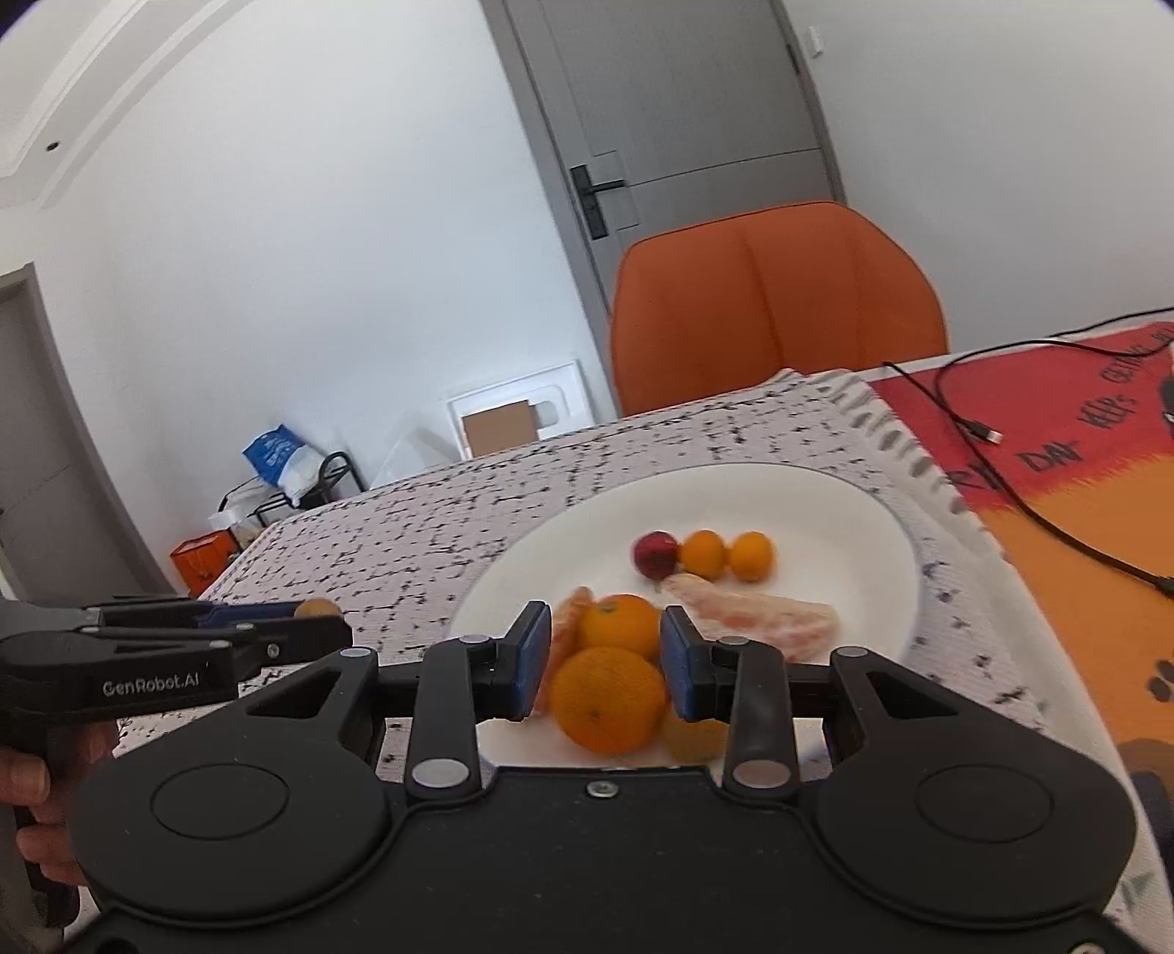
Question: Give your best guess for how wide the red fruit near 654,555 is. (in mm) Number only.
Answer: 22

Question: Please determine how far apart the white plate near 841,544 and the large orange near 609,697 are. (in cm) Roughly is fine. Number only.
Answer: 13

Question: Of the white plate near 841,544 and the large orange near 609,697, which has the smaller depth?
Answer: large orange

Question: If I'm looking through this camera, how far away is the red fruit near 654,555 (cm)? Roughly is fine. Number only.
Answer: 27

